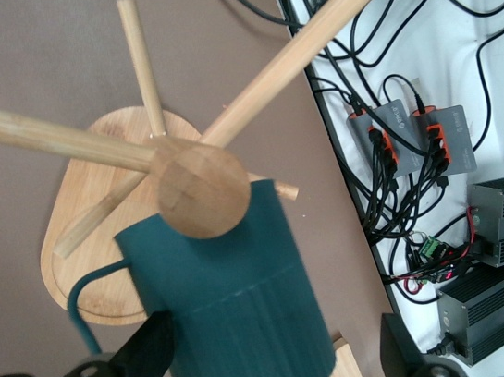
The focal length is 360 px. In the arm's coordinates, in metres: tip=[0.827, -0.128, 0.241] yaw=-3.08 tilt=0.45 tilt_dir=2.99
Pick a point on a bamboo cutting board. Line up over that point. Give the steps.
Bamboo cutting board: at (109, 301)
Going straight down, the gripper lands at: (276, 334)
Offset right in the image ≈ -0.085 m
Offset up in the image ≈ -0.069 m (as if seen from straight overhead; perspective puts the point's pixel above the landing spot)
Image right, in the arm's axes = (cos(yaw), sin(yaw)) = (cos(-3.08), sin(-3.08)) = (-0.998, -0.062)
Image up, in the arm's axes = (-sin(yaw), cos(yaw)) = (0.062, -0.998)
Move = offset right × image right + offset up × image up = -0.085 × (-0.998, -0.062) + (-0.069) × (0.062, -0.998) = (0.081, 0.074) m
Goal = tip + move = (0.827, -0.128) + (0.081, 0.074) = (0.908, -0.054) m
Distance to move = √(0.081² + 0.074²) = 0.110 m
Lined up already (within 0.02 m)? 0.110 ≥ 0.02, so no
